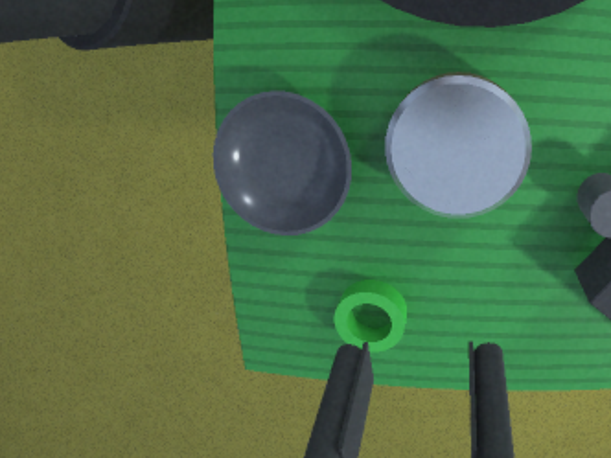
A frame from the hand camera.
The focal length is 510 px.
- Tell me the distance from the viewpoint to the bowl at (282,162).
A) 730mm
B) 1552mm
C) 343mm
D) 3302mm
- C
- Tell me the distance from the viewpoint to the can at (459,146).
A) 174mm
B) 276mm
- B
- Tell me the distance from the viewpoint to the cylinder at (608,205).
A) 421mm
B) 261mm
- B
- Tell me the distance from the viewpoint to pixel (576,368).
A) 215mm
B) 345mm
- B
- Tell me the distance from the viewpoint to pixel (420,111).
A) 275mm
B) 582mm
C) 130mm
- A
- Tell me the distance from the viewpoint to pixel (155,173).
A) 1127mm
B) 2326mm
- A
